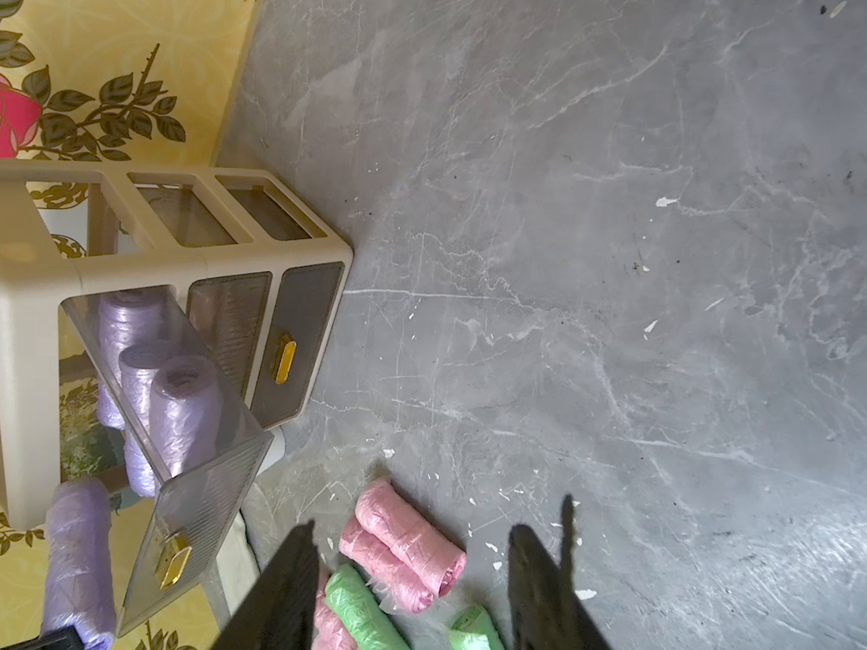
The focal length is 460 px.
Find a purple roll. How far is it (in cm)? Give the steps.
Location: (80, 580)
Edge pixels: (78, 633), (85, 477)
Span in the image = sqrt((85 - 78)^2 + (633 - 477)^2) = 156 px
Real span ≈ 9.6 cm
Distance from the camera = focal length * real span / span in the image = 460 * 9.6 / 156 = 28.3 cm
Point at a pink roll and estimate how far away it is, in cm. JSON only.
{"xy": [384, 511], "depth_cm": 41.1}
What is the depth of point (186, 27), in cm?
49.5
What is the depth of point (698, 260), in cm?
25.1
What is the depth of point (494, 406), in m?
0.351
